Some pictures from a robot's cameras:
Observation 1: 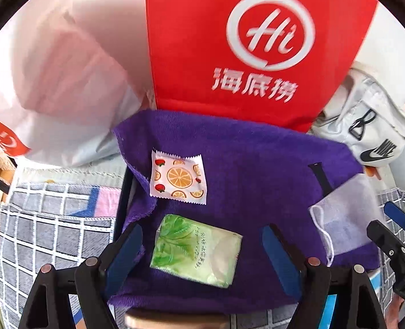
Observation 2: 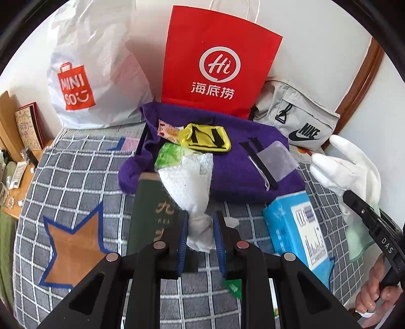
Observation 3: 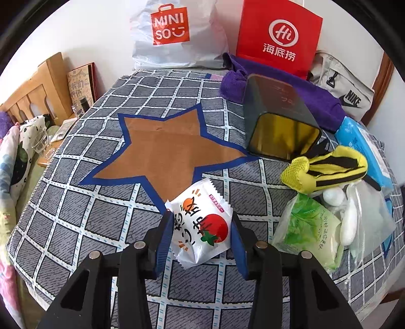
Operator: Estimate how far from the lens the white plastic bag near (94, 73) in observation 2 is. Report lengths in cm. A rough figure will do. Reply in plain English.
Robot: The white plastic bag near (94, 73) in observation 2 sits about 16 cm away.
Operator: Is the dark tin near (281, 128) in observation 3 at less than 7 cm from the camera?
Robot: No.
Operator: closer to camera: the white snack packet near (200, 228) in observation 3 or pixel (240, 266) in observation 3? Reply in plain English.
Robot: I'd say pixel (240, 266) in observation 3.
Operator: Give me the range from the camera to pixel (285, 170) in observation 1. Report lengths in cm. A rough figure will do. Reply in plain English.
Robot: About 22 cm.
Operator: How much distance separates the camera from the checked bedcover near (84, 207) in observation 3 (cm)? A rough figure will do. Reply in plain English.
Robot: Approximately 12 cm.
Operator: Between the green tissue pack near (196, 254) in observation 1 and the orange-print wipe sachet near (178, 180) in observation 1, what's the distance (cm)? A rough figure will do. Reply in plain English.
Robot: Roughly 8 cm in a straight line.
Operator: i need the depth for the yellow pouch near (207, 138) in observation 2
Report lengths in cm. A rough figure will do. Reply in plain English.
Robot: About 31 cm.
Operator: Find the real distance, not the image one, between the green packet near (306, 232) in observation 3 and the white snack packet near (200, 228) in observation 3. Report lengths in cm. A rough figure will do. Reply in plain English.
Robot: About 9 cm apart.
